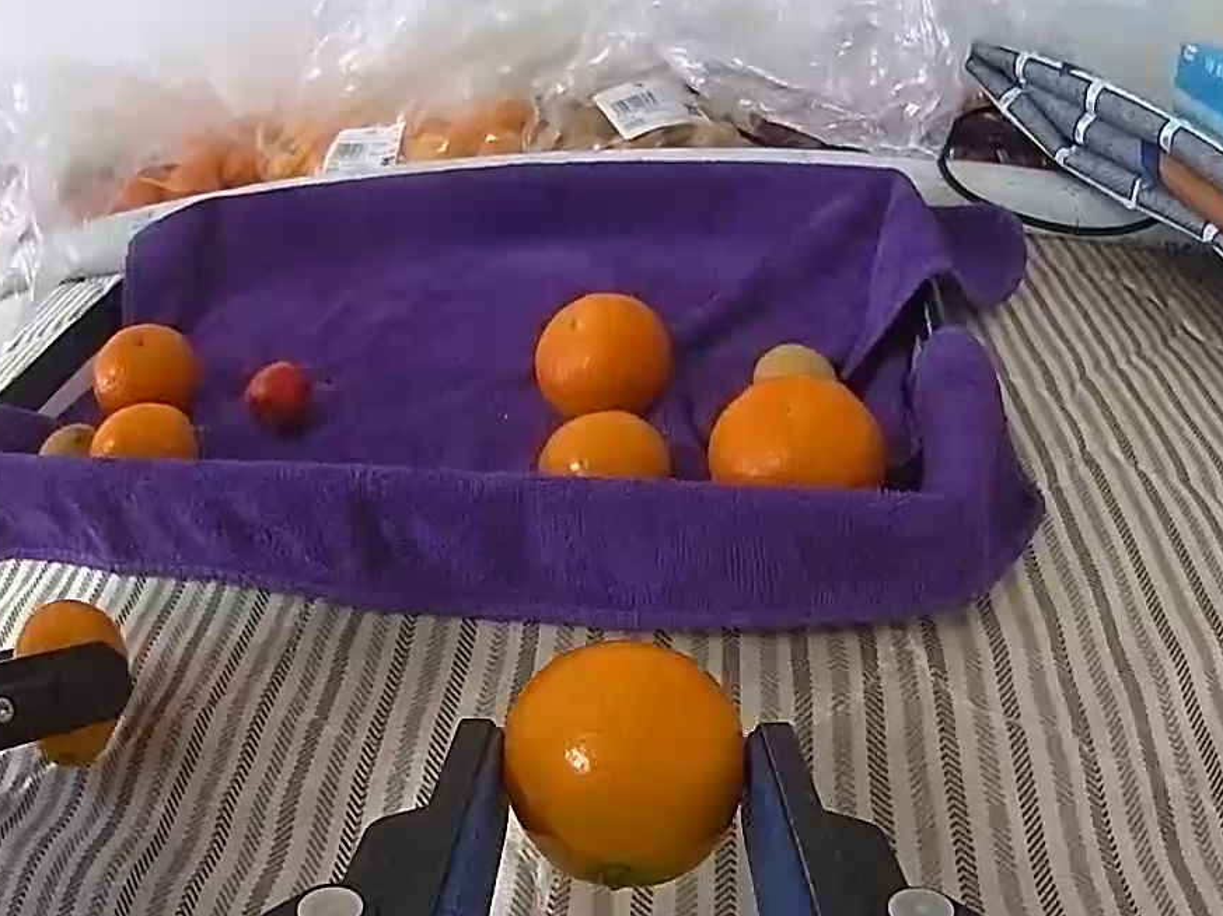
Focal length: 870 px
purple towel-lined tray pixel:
(470, 541)
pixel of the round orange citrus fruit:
(624, 761)
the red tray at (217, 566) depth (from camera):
Not in the image.
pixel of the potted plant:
Potted plant not visible.
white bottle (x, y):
Not found.
